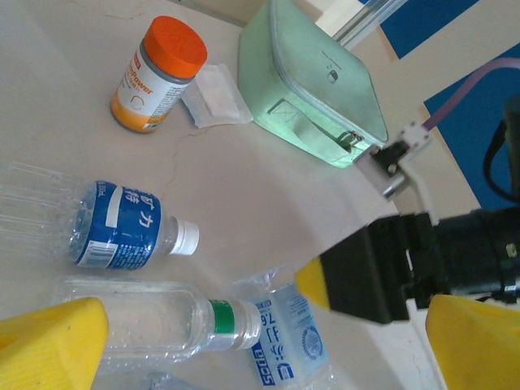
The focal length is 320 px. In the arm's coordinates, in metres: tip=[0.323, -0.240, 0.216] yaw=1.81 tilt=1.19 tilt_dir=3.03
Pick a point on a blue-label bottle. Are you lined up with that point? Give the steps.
Blue-label bottle: at (114, 227)
Going straight down, the gripper lands at: (83, 372)
Offset right in the image ≈ -0.020 m, ignoring height (the point only appears right of the landing spot because of the viewpoint)
Offset up in the image ≈ 0.079 m
Image right, in the arm's axes = (cos(yaw), sin(yaw)) = (cos(1.81), sin(1.81)) = (-0.237, 0.972)
Image up, in the arm's axes = (-sin(yaw), cos(yaw)) = (-0.972, -0.237)
Move = offset right × image right + offset up × image up = -0.020 × (-0.237, 0.972) + 0.079 × (-0.972, -0.237) = (-0.072, -0.038) m
Target = tip + move = (0.323, -0.240) + (-0.072, -0.038) = (0.251, -0.278) m
Length of the move = √((-0.072)² + (-0.038)²) = 0.081 m
Lined up (within 0.02 m)? 0.081 ≥ 0.02, so no
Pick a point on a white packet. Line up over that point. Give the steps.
White packet: at (213, 96)
Going straight down, the gripper lands at: (83, 372)
Offset right in the image ≈ 0.063 m
Offset up in the image ≈ 0.326 m
Image right, in the arm's axes = (cos(yaw), sin(yaw)) = (cos(1.81), sin(1.81)) = (-0.237, 0.972)
Image up, in the arm's axes = (-sin(yaw), cos(yaw)) = (-0.972, -0.237)
Move = offset right × image right + offset up × image up = 0.063 × (-0.237, 0.972) + 0.326 × (-0.972, -0.237) = (-0.332, -0.016) m
Target = tip + move = (0.323, -0.240) + (-0.332, -0.016) = (-0.009, -0.256) m
Length of the move = √((-0.332)² + (-0.016)²) = 0.332 m
Lined up before the move (within 0.02 m)? 0.332 ≥ 0.02, so no
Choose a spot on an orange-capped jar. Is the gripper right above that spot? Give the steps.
Orange-capped jar: at (154, 77)
Going straight down, the gripper lands at: (83, 372)
Offset right in the image ≈ -0.028 m, ignoring height (the point only appears right of the landing spot because of the viewpoint)
Offset up in the image ≈ 0.212 m
Image right, in the arm's axes = (cos(yaw), sin(yaw)) = (cos(1.81), sin(1.81)) = (-0.237, 0.972)
Image up, in the arm's axes = (-sin(yaw), cos(yaw)) = (-0.972, -0.237)
Move = offset right × image right + offset up × image up = -0.028 × (-0.237, 0.972) + 0.212 × (-0.972, -0.237) = (-0.199, -0.077) m
Target = tip + move = (0.323, -0.240) + (-0.199, -0.077) = (0.124, -0.317) m
Length of the move = √((-0.199)² + (-0.077)²) = 0.213 m
Lined up (within 0.02 m)? 0.213 ≥ 0.02, so no
